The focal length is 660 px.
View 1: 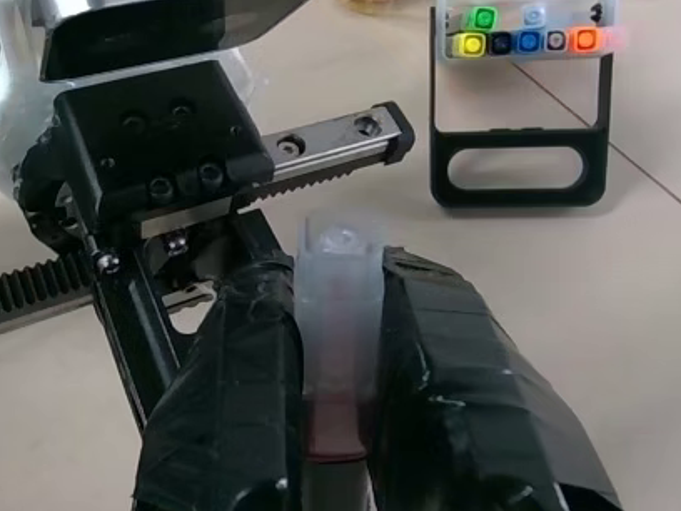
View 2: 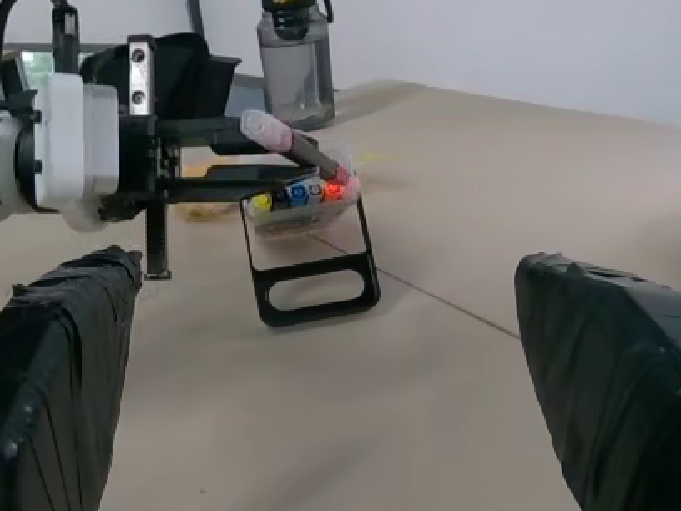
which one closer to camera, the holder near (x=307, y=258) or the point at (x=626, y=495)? the point at (x=626, y=495)
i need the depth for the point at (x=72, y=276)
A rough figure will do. 85 millimetres
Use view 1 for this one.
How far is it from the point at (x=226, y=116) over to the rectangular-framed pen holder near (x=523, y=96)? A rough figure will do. 249 millimetres
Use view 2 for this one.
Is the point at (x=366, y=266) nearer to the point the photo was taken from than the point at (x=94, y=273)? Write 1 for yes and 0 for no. 0
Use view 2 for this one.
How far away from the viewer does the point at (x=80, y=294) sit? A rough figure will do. 79 millimetres
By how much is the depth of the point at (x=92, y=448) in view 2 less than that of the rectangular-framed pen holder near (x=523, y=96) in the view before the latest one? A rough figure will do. 273 millimetres
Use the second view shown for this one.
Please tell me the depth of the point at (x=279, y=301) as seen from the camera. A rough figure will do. 416 millimetres
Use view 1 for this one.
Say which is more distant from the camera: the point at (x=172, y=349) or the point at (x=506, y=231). the point at (x=506, y=231)
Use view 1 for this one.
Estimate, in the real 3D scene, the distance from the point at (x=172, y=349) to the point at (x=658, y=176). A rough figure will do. 264 millimetres
